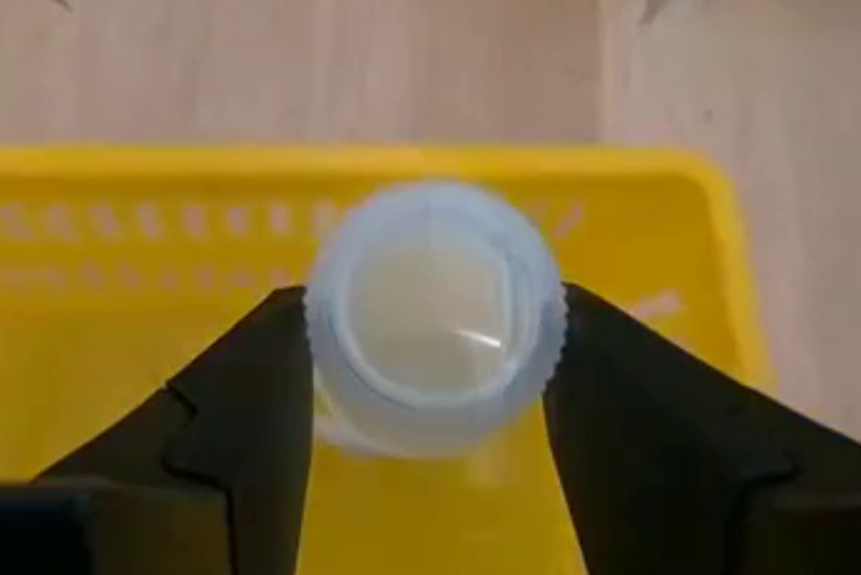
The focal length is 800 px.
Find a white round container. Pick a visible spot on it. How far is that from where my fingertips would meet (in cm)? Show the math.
Where the fingertips would meet: pixel (424, 319), depth ≈ 10.9 cm
White round container: pixel (434, 314), depth ≈ 9.4 cm
Ahead = object depth - fingertip depth = 9.4 - 10.9 = -1.5 cm
Right of the fingertips ≈ 0.0 cm
Down from the fingertips ≈ -0.3 cm
Distance = sqrt(ahead^2 + right^2 + down^2) = sqrt((-1.5)^2 + 0.0^2 + (-0.3)^2) = 1.5 cm
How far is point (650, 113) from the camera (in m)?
0.194
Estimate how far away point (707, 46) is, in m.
0.201
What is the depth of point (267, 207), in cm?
12.3
